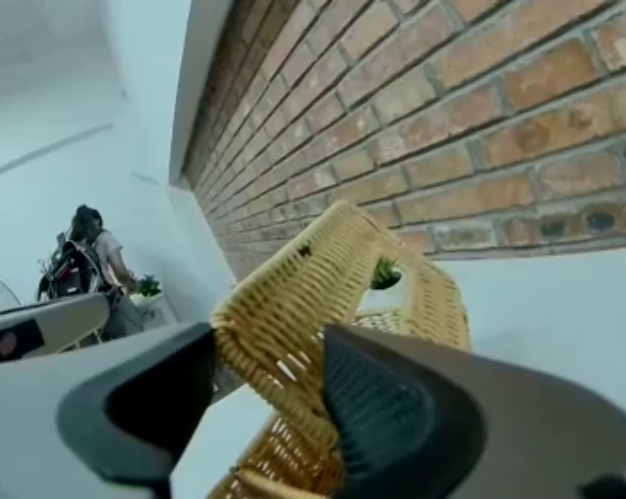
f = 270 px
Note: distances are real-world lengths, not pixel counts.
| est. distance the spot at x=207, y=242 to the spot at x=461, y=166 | 184.9 cm |
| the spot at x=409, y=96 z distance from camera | 34.0 cm |
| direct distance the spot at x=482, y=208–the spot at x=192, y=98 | 90.3 cm |
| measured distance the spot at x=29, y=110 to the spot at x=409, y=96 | 262.6 cm |
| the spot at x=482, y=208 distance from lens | 35.5 cm |
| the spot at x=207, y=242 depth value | 190.4 cm |
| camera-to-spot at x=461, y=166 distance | 34.6 cm |
